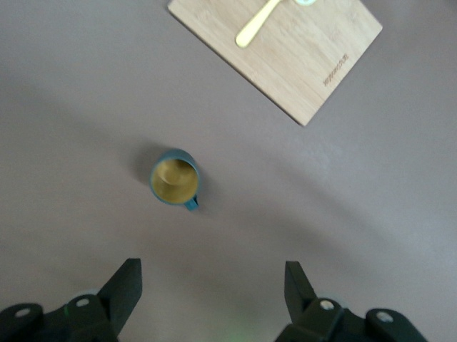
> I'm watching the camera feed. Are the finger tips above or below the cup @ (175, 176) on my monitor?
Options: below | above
below
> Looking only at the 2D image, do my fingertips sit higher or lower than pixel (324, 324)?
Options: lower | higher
higher
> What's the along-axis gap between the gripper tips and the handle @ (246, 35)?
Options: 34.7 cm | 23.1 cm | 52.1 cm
34.7 cm
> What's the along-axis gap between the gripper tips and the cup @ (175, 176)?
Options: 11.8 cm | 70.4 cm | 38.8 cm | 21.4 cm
38.8 cm
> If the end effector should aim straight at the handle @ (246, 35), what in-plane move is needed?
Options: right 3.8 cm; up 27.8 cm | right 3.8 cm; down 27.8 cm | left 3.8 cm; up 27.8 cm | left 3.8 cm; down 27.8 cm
right 3.8 cm; up 27.8 cm
